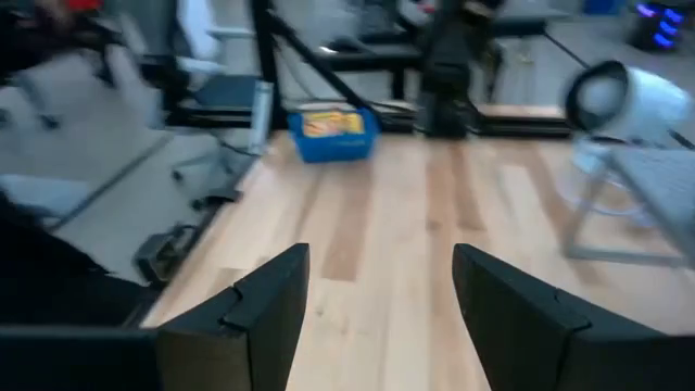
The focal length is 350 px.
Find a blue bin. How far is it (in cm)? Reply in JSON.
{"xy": [345, 147], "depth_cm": 64.5}
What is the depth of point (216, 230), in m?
0.52
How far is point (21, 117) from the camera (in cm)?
298.2
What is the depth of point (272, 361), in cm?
7.2
